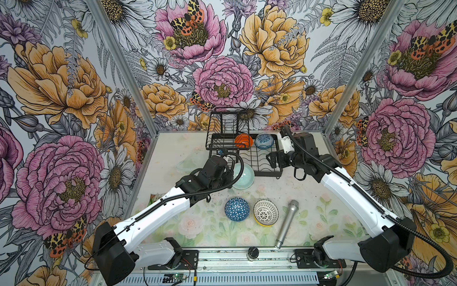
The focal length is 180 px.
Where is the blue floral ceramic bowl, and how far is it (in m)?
(264, 141), 1.154 m
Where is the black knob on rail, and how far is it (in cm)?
(253, 252), 68.6 cm
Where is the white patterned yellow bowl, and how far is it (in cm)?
(265, 212), 85.1 cm
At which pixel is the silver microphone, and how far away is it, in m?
(293, 205), 0.863 m
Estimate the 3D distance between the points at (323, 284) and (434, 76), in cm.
83.8
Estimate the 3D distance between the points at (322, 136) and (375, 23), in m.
0.646
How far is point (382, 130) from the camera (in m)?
0.820
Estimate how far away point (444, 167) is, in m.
0.584
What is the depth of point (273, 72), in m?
0.969
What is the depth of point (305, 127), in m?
1.265
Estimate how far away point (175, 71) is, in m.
0.957
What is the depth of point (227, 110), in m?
1.149
